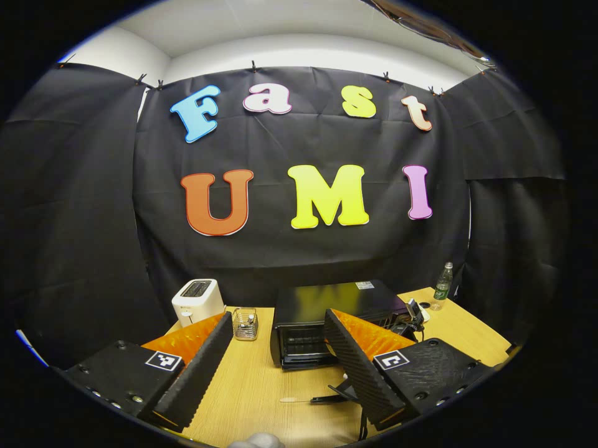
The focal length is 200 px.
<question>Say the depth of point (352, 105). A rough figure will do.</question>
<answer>Looks like 31 in.</answer>
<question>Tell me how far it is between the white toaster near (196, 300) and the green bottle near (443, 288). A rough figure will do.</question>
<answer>They're about 32 in apart.</answer>
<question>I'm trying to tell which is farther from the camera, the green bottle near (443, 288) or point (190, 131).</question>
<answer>Probably point (190, 131).</answer>
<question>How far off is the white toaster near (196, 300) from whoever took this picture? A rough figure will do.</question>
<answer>Looks like 19 in.</answer>
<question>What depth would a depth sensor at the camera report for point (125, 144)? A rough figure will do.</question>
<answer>21 in from the camera.</answer>
